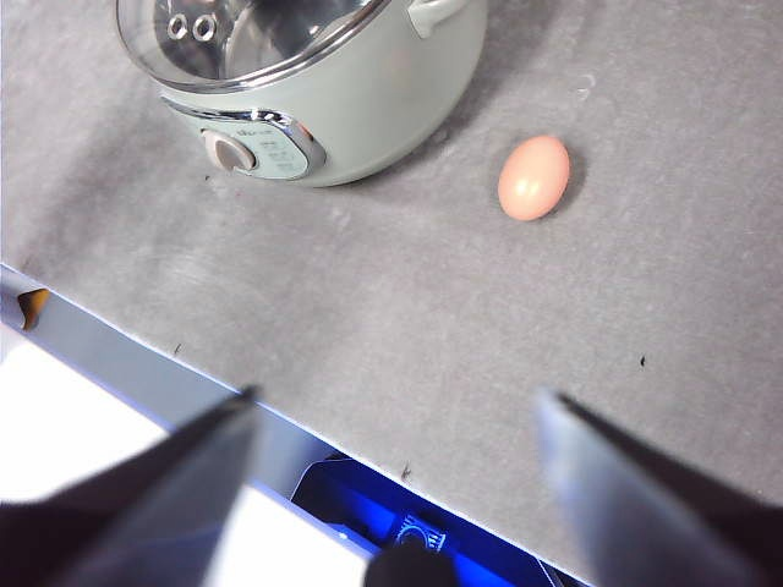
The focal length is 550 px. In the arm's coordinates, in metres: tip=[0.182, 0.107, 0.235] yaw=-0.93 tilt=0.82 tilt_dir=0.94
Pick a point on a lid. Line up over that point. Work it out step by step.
Lid: at (200, 45)
Going straight down, the gripper lands at: (512, 477)
Gap right in the image ≈ -0.199 m
Gap up in the image ≈ 0.305 m
Image right, in the arm's axes = (cos(yaw), sin(yaw)) = (cos(-0.93), sin(-0.93)) = (0.598, -0.802)
Image up, in the arm's axes = (-sin(yaw), cos(yaw)) = (0.802, 0.598)
Move = gap right × image right + gap up × image up = -0.199 × (0.598, -0.802) + 0.305 × (0.802, 0.598) = (0.126, 0.342) m
Target = tip + move = (0.182, 0.107) + (0.126, 0.342) = (0.308, 0.449) m
Length of the move = √(0.126² + 0.342²) = 0.364 m
Lined up before moving (within 0.02 m)? 0.364 ≥ 0.02, so no
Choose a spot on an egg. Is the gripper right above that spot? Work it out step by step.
Egg: at (536, 170)
Going straight down, the gripper lands at: (512, 477)
Gap right in the image ≈ 0.034 m
Gap up in the image ≈ 0.185 m
Image right, in the arm's axes = (cos(yaw), sin(yaw)) = (cos(-0.93), sin(-0.93)) = (0.598, -0.802)
Image up, in the arm's axes = (-sin(yaw), cos(yaw)) = (0.802, 0.598)
Move = gap right × image right + gap up × image up = 0.034 × (0.598, -0.802) + 0.185 × (0.802, 0.598) = (0.169, 0.083) m
Target = tip + move = (0.182, 0.107) + (0.169, 0.083) = (0.351, 0.190) m
Length of the move = √(0.169² + 0.083²) = 0.188 m
Lined up (within 0.02 m)? 0.188 ≥ 0.02, so no
